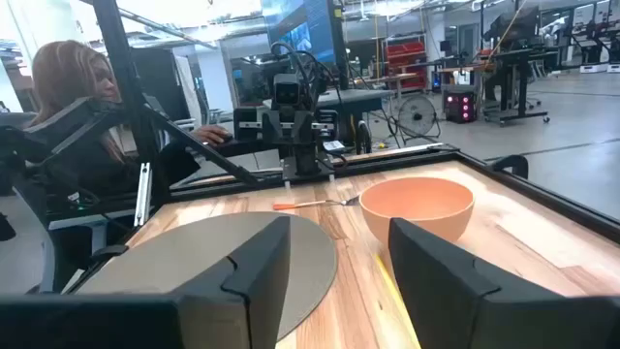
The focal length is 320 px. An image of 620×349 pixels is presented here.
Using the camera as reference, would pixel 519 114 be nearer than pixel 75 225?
No

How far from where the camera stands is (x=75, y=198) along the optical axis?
77.4 cm

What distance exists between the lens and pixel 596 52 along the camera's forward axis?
4.793 m

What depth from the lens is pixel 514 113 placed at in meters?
4.161

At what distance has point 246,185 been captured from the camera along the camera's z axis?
772 millimetres

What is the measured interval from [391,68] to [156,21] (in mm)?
3391

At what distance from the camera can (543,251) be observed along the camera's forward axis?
385mm

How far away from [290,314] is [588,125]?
4.633 m

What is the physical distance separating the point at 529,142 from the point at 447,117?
1472mm

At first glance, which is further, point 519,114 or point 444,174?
point 519,114

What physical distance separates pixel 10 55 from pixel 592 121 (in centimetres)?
660.6

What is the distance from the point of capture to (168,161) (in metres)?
0.772

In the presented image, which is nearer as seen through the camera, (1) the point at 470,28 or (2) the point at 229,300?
(2) the point at 229,300

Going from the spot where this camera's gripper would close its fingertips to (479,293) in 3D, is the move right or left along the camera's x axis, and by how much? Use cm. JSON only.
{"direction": "right", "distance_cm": 2.1}

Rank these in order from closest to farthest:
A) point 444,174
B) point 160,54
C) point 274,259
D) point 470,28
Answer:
point 274,259 < point 444,174 < point 160,54 < point 470,28

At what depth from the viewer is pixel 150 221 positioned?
669 mm

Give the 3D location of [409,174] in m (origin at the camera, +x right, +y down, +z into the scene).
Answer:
(0.218, -0.001, 0.715)

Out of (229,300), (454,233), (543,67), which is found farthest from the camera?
(543,67)

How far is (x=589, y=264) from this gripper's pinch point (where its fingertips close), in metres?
0.396

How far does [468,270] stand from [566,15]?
6583 millimetres

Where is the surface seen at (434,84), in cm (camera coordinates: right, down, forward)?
(187.2, -140.0, 484.3)

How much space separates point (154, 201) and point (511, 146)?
3.544 metres

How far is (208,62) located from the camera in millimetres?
4541

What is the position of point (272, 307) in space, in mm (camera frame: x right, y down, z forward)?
(-10, 33, 79)

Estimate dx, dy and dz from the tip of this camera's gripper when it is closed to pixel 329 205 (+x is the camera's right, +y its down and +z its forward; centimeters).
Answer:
(2.2, 3.9, 50.9)

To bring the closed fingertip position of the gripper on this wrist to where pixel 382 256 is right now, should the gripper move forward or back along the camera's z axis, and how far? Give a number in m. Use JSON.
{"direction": "forward", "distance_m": 0.319}

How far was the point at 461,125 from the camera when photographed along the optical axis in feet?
14.630
